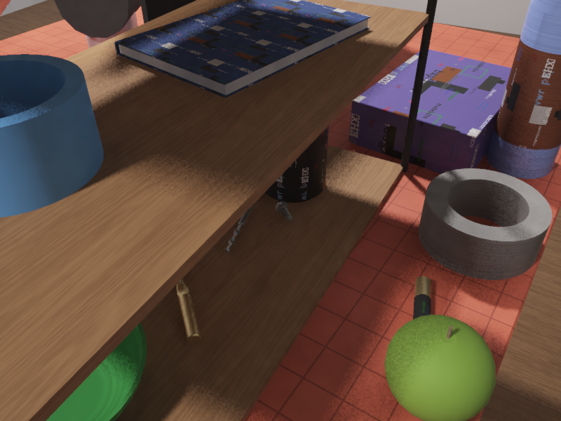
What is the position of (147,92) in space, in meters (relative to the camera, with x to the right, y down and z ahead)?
(-0.096, -0.085, 0.372)

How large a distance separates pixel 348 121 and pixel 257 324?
384 mm

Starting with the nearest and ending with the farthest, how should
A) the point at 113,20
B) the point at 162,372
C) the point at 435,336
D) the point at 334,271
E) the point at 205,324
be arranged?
the point at 435,336
the point at 162,372
the point at 205,324
the point at 334,271
the point at 113,20

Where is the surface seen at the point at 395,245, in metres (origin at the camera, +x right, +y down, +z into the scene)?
(0.116, 0.035, 0.518)

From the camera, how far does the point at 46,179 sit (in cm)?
25.9

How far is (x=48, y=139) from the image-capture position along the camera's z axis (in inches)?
9.87

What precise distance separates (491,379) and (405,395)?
0.058m

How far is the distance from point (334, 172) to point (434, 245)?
16.1 centimetres

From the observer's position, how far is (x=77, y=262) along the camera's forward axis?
23.3 cm

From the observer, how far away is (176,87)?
37.8cm

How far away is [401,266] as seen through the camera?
0.494 meters

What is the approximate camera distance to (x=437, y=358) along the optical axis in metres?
0.334

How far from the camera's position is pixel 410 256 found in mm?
505

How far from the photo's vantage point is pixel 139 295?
217 millimetres

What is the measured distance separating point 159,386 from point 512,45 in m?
0.881

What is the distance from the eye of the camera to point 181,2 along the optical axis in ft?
1.998

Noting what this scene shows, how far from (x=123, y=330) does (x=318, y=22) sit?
34.5 cm

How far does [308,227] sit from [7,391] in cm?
37.2

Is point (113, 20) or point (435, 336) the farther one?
point (113, 20)

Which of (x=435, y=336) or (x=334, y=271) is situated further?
(x=334, y=271)

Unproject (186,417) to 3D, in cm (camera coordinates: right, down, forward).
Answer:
(-6.7, 14.7, 36.6)

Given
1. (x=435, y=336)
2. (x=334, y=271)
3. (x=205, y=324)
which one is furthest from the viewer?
(x=334, y=271)

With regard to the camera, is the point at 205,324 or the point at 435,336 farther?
the point at 205,324
